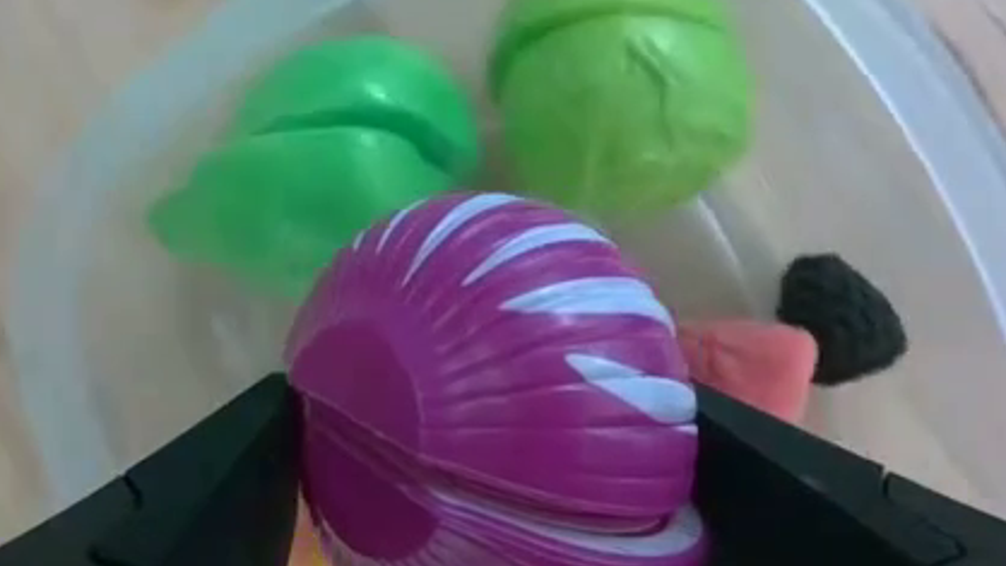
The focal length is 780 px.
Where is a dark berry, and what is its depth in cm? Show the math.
Position in the image: (843, 314)
Opposite edges: (804, 256), (870, 373)
Size in the image = sqrt((870 - 804)^2 + (373 - 256)^2) = 134 px
Real size: about 2.8 cm
Distance = focal length * real size / size in the image = 780 * 2.8 / 134 = 16.3 cm
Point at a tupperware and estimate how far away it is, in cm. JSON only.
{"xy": [92, 227], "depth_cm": 18.6}
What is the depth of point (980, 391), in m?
0.178
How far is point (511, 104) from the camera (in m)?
0.147
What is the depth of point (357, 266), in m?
0.093
